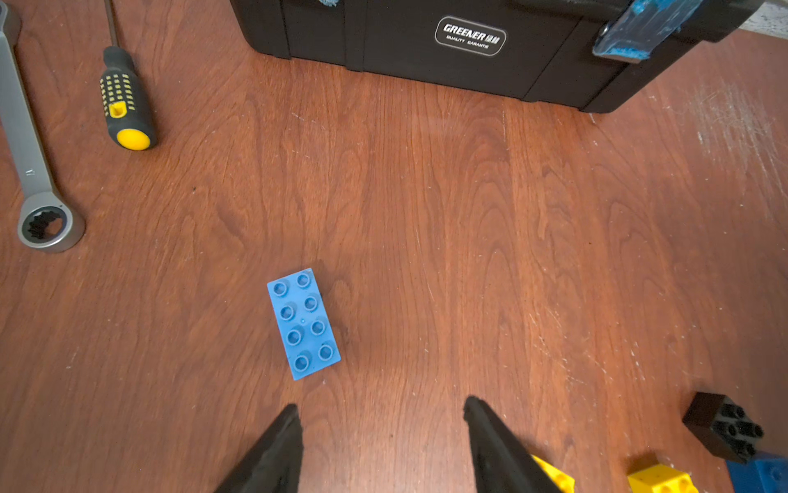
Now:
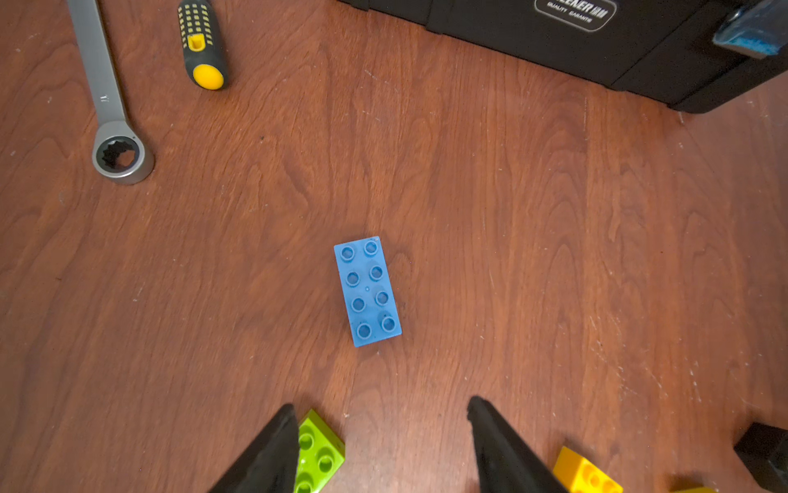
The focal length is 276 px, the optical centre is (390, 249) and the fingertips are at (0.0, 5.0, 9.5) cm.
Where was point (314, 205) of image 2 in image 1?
[250, 246]
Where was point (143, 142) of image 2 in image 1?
[72, 208]
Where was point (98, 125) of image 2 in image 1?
[24, 199]
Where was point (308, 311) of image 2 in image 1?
[250, 351]
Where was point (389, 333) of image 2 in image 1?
[326, 361]
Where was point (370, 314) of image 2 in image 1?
[307, 345]
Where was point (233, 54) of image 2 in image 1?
[161, 114]
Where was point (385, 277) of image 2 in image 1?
[320, 306]
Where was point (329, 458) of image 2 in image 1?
out of view
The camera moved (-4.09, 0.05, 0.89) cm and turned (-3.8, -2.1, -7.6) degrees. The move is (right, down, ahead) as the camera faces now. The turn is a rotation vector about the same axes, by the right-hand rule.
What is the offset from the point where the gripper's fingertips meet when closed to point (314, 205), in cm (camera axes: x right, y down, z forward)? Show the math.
In image 1: (250, 246)
Lens distortion: small
Without the rotation = (250, 246) rotated by (3.8, 2.1, 7.6) degrees = (265, 210)
Disparity in x = 265 - 314 = -49 px
Pixels from centre = 265 - 390 = -125 px
Depth = (focal length · move right - pixels from centre · move ahead) / disparity = (276 · (-4.09) - (-125) · 0.89) / (-49) = (-1128.84 - (-111.25)) / (-49) = -1017.59 / (-49) = 20.8 cm
Right of the camera ≈ -5.7 cm
Down from the camera ≈ -3.1 cm
From the fingertips = (right, down, depth) - fingertips = (-5.7, -3.1, 20.8) - (0.0, 5.0, 9.5) = (-5.7, -8.1, 11.3) cm
Would closing now pinch that exact spot? no
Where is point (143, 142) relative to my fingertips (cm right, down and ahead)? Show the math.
In image 1: (72, 208)
Lens distortion: small
Without the rotation = (72, 208) rotated by (3.8, 2.1, 7.6) degrees = (99, 151)
Disparity in x = 99 - 143 = -44 px
Pixels from centre = 99 - 390 = -291 px
Depth = (focal length · move right - pixels from centre · move ahead) / disparity = (276 · (-4.09) - (-291) · 0.89) / (-44) = (-1128.84 - (-258.99)) / (-44) = -869.85 / (-44) = 19.8 cm
Right of the camera ≈ -17.7 cm
Down from the camera ≈ -7.2 cm
From the fingertips = (right, down, depth) - fingertips = (-17.7, -7.2, 19.8) - (0.0, 5.0, 9.5) = (-17.7, -12.2, 10.3) cm
Would closing now pinch that exact spot? no
